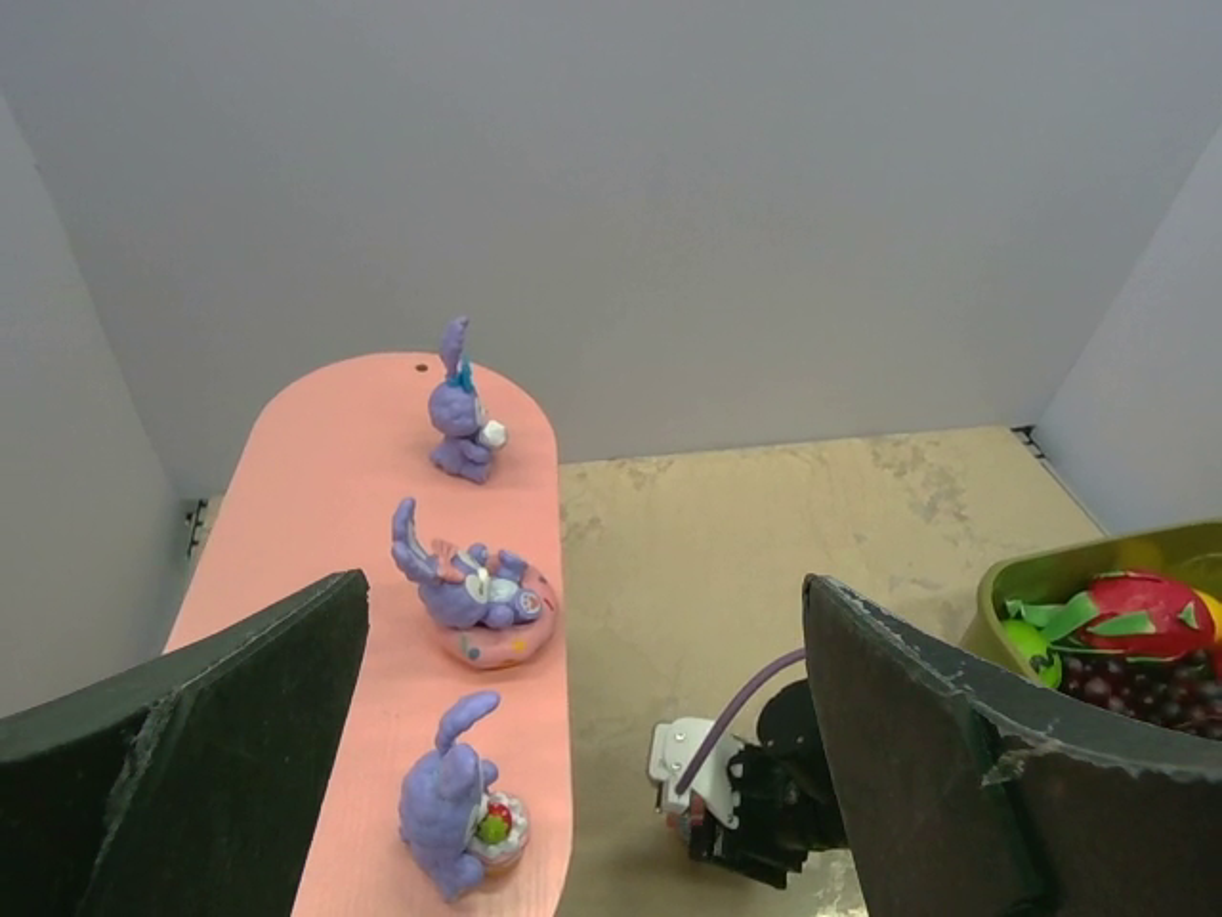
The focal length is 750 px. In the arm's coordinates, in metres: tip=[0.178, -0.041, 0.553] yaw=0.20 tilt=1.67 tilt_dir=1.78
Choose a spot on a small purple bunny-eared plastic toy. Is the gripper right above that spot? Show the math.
Small purple bunny-eared plastic toy: pixel (447, 803)
Going straight down, the gripper lands at: (556, 906)
Gap right in the image ≈ -0.039 m
Gap up in the image ≈ 0.014 m
Image right, in the arm's axes = (cos(yaw), sin(yaw)) = (cos(0.20), sin(0.20)) = (0.980, 0.199)
Image up, in the arm's axes = (-sin(yaw), cos(yaw)) = (-0.199, 0.980)
Move = gap right × image right + gap up × image up = -0.039 × (0.980, 0.199) + 0.014 × (-0.199, 0.980) = (-0.041, 0.006) m
Goal = tip + move = (0.178, -0.041) + (-0.041, 0.006) = (0.137, -0.035) m
Length of the move = √((-0.041)² + 0.006²) = 0.041 m
Lined up (within 0.02 m)? 0.041 ≥ 0.02, so no
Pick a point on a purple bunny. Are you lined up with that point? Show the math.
Purple bunny: pixel (455, 409)
Going straight down, the gripper lands at: (556, 906)
Gap right in the image ≈ -0.069 m
Gap up in the image ≈ 0.223 m
Image right, in the arm's axes = (cos(yaw), sin(yaw)) = (cos(0.20), sin(0.20)) = (0.980, 0.199)
Image up, in the arm's axes = (-sin(yaw), cos(yaw)) = (-0.199, 0.980)
Move = gap right × image right + gap up × image up = -0.069 × (0.980, 0.199) + 0.223 × (-0.199, 0.980) = (-0.112, 0.205) m
Goal = tip + move = (0.178, -0.041) + (-0.112, 0.205) = (0.066, 0.164) m
Length of the move = √((-0.112)² + 0.205²) = 0.234 m
Lined up (within 0.02 m)? 0.234 ≥ 0.02, so no
